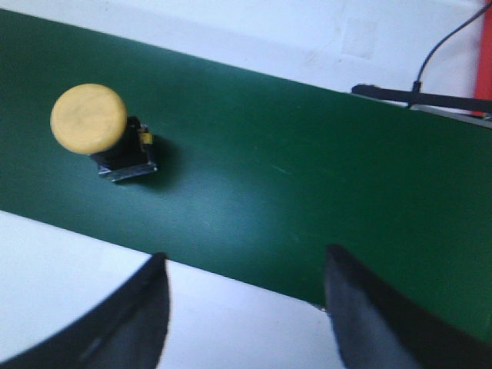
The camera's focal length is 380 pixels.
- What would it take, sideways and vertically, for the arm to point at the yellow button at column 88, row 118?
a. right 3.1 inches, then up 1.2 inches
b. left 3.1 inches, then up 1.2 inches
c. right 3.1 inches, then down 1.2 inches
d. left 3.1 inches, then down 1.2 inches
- b. left 3.1 inches, then up 1.2 inches
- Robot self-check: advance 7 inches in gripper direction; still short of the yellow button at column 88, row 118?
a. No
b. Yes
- a. No
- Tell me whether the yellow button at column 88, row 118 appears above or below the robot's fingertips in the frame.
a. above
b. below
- a. above
